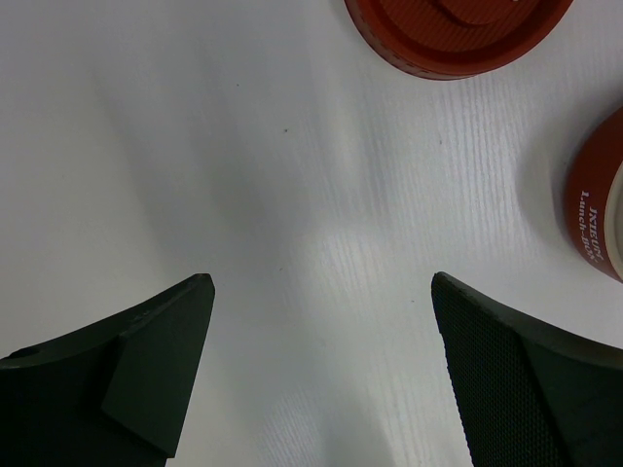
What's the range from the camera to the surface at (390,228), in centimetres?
roughly 22 cm
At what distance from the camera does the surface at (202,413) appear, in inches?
roughly 10 in
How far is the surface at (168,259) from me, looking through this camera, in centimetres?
roughly 22 cm
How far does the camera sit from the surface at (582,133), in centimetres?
roughly 21 cm
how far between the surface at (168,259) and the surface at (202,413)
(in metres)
roughly 0.11 m
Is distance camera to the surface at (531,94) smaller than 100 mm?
no
